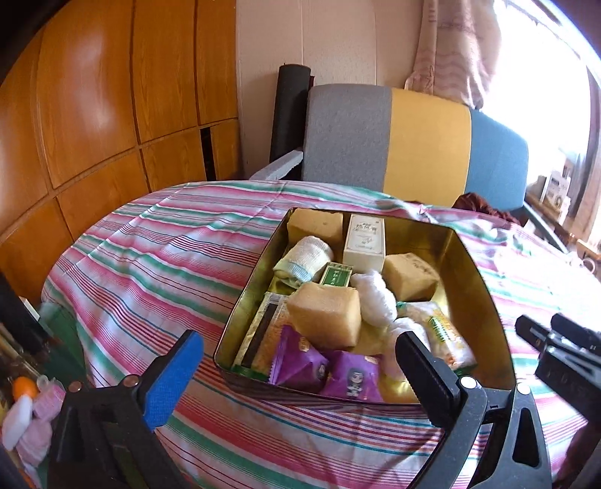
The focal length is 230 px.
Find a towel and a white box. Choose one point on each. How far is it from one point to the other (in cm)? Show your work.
Towel: pixel (303, 263), depth: about 27.0 cm
White box: pixel (364, 252), depth: about 26.7 cm
Offset across the image: about 7.3 cm
Depth offset = 27.0 - 26.7 = 0.3 cm
Total distance = sqrt(offset across the image^2 + depth offset^2) = sqrt(7.3^2 + 0.3^2) = 7.3 cm
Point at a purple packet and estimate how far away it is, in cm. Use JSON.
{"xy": [299, 367], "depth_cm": 16.4}
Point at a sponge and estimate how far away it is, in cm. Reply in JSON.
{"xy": [324, 313], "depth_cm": 17.8}
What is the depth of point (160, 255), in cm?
35.5
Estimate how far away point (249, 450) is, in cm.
14.1
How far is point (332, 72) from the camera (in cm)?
89.6
